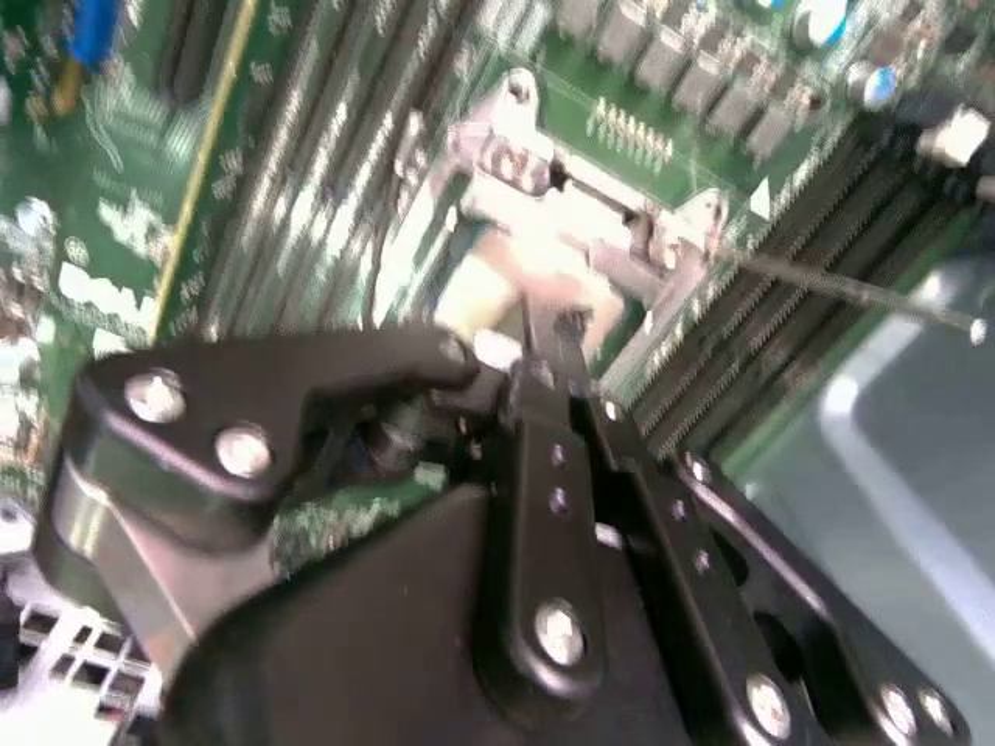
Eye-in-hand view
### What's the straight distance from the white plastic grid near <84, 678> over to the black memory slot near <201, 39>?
Approx. 23.2cm

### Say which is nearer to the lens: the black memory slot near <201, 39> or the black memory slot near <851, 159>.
The black memory slot near <201, 39>

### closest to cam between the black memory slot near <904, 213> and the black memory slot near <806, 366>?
The black memory slot near <904, 213>

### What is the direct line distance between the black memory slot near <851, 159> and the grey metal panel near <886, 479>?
Approx. 8.0cm

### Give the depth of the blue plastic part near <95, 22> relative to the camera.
Approx. 12.5cm

